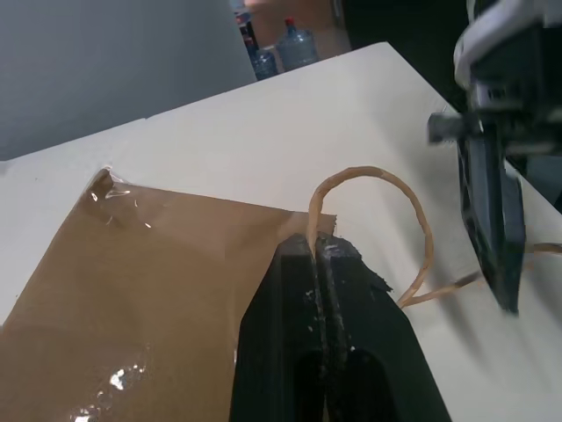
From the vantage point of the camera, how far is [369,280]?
0.071 metres

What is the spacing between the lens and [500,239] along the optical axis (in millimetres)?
129

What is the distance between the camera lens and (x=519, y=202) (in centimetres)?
13.3

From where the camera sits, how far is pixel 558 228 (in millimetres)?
187

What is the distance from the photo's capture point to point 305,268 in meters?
0.076

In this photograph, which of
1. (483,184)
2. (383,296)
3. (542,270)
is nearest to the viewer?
(383,296)

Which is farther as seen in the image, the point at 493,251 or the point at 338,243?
the point at 493,251

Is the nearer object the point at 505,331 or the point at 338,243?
the point at 338,243

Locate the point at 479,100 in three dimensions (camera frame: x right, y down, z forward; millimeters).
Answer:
(85, -48, 145)

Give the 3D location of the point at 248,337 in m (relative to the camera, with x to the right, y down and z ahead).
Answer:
(-0.006, 0.023, 0.063)

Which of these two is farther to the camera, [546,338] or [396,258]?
[396,258]

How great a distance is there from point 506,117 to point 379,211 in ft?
0.355

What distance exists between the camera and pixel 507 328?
16.0 cm

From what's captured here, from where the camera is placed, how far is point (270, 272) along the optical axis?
79 mm

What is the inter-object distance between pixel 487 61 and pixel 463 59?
1.2cm

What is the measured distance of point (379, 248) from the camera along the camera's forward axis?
0.219 m

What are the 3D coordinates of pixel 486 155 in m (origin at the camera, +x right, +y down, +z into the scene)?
(0.082, -0.023, 0.138)

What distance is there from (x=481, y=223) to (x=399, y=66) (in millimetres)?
351

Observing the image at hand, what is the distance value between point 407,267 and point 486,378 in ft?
0.225

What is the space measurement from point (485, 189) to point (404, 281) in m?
0.081

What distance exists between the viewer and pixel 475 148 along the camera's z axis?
0.472 feet

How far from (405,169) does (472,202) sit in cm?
13.3

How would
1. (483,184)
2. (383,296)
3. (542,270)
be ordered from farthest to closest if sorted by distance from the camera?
(542,270) → (483,184) → (383,296)
